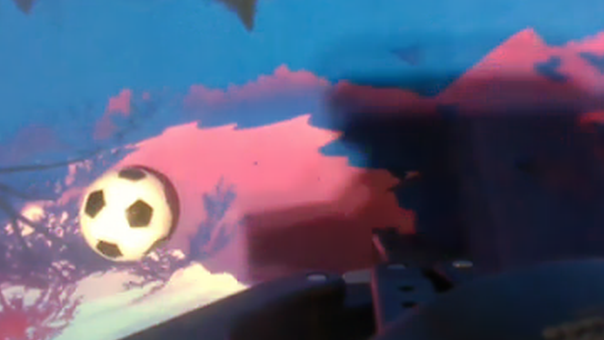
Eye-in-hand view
Tell me if the soccer ball near <132, 199> is wider than 6 cm. Reply YES or NO. NO
